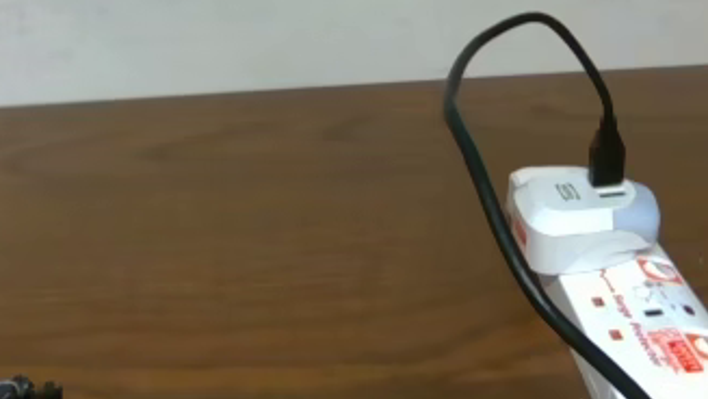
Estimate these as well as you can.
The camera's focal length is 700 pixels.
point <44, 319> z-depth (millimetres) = 376
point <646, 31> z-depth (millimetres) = 604
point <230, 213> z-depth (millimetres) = 452
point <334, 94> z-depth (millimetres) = 604
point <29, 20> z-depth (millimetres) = 574
